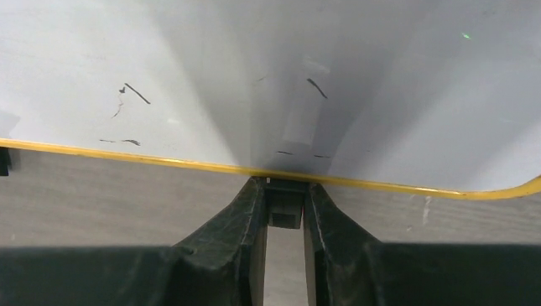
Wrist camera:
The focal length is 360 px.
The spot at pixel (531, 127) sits 10.1 cm from the camera.
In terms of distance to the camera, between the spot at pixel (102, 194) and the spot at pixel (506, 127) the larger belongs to the spot at pixel (102, 194).
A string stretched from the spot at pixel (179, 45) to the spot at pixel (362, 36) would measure 4.6 cm.
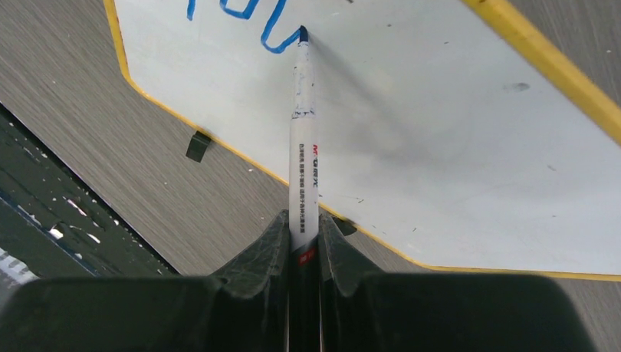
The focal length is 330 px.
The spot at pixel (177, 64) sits 18.8 cm from the camera.
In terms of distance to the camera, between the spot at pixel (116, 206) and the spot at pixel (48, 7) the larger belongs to the spot at pixel (116, 206).
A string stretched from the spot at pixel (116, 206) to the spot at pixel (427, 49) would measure 30.2 cm.
